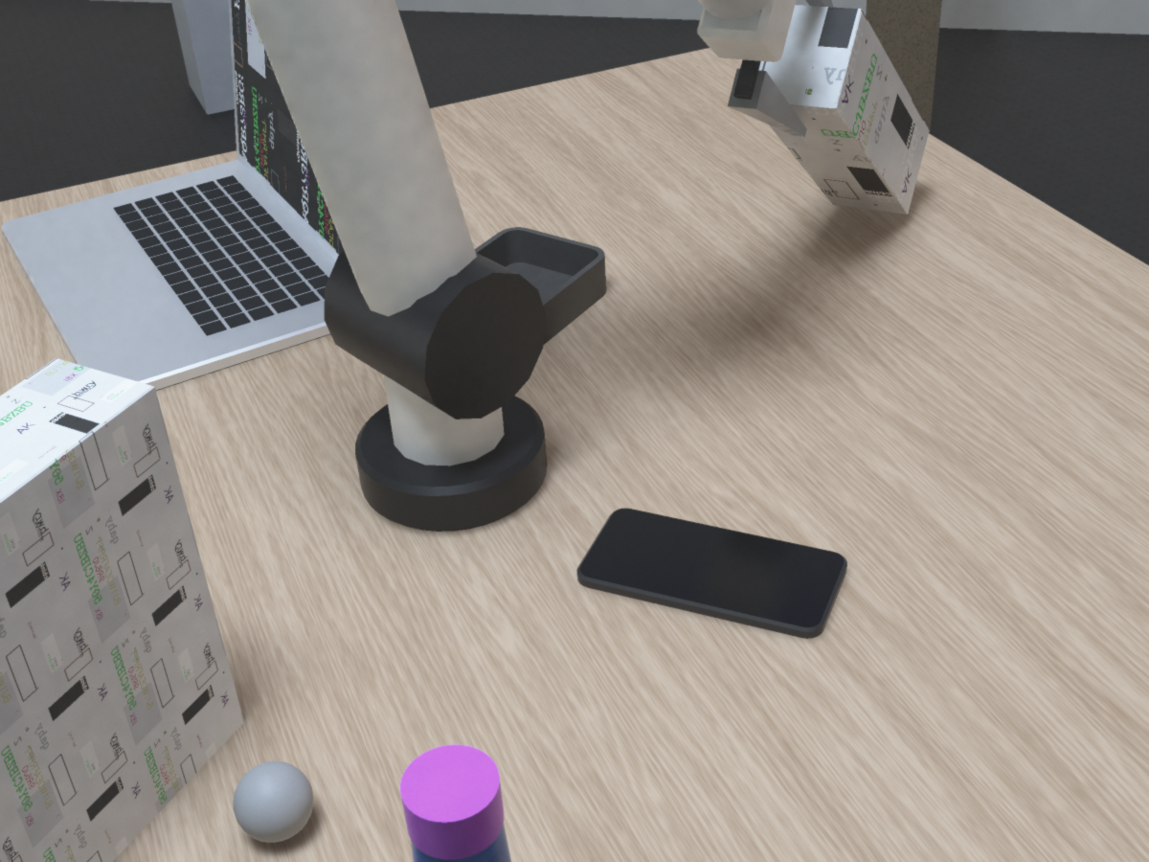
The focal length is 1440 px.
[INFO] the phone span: 149 millimetres
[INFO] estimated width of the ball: 37 millimetres
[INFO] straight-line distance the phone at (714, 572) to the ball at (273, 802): 289 millimetres
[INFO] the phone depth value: 842 millimetres
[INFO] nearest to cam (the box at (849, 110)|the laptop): The box
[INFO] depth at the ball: 687 millimetres
